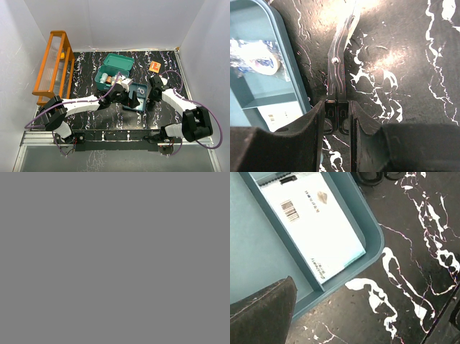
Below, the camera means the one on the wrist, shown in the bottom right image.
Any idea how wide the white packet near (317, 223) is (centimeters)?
around 5.4 centimeters

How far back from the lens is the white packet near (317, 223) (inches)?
around 10.1 inches

